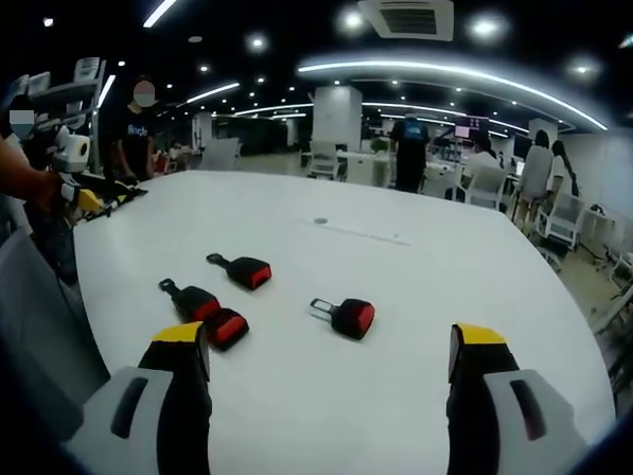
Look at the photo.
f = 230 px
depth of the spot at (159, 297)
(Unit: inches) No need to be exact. 12
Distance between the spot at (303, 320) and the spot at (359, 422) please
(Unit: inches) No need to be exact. 6
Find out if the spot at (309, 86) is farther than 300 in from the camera nope
